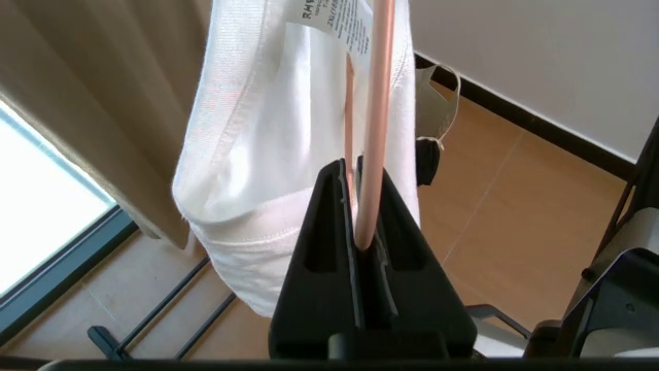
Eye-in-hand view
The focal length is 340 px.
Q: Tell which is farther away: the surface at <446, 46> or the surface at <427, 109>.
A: the surface at <446, 46>
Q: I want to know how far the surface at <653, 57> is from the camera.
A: 112 centimeters
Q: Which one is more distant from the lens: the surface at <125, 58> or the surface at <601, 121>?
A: the surface at <601, 121>
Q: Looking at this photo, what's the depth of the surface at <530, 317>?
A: 116 centimeters
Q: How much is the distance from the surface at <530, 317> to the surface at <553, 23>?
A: 106 centimeters
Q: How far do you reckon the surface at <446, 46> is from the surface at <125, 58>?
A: 135 centimeters
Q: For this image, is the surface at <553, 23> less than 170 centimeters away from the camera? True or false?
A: true
